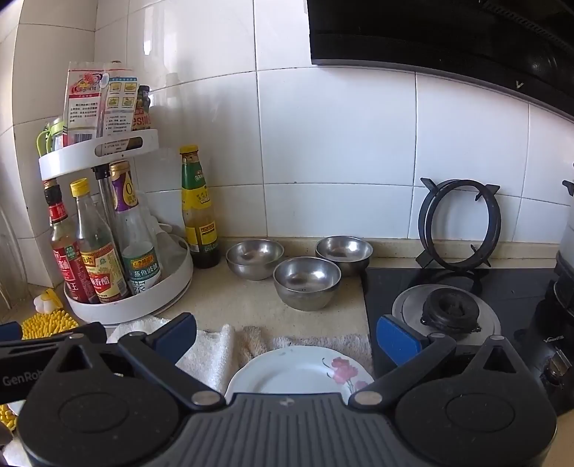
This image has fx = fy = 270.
Tell me the distance from the camera to the pan support at (458, 224). Answer in meters. Return JSON.
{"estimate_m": 0.555}

How much extra distance from the camera does pixel (398, 227) have compared with pixel (104, 196)? Answer in meters. Return JSON.
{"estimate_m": 0.146}

camera to the gas hob at (447, 310) distance pls
Answer in meters. Return JSON.
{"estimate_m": 0.376}

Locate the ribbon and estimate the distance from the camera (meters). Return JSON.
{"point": null, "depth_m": null}

